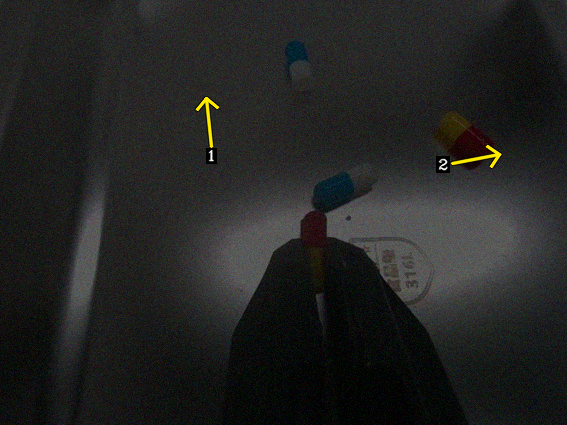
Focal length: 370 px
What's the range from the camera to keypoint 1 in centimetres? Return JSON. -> {"result_cm": 12.9}
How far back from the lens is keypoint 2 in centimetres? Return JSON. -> {"result_cm": 11.8}
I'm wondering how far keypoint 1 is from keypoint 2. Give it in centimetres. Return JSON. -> {"result_cm": 9.9}
